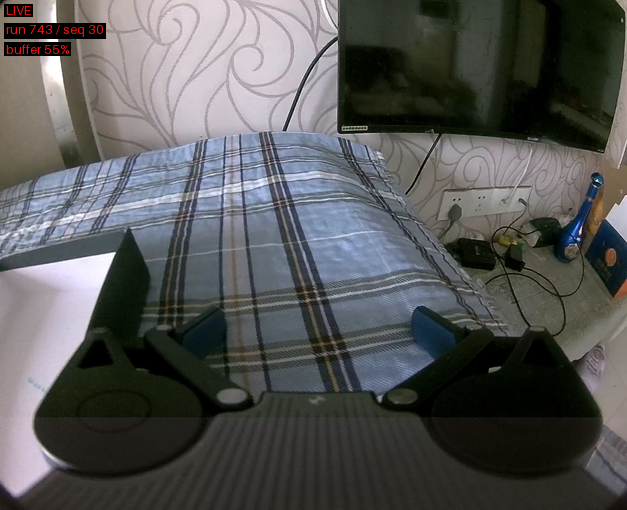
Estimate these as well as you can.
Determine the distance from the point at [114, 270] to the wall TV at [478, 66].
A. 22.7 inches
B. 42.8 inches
A
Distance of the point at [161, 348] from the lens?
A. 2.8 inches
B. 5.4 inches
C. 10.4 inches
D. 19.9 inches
A
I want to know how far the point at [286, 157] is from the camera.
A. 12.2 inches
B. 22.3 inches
A
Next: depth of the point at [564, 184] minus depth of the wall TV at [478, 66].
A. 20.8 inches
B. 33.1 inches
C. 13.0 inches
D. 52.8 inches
C
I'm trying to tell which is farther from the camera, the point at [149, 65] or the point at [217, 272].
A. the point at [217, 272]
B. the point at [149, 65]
B
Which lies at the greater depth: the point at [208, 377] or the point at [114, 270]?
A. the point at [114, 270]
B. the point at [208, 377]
A
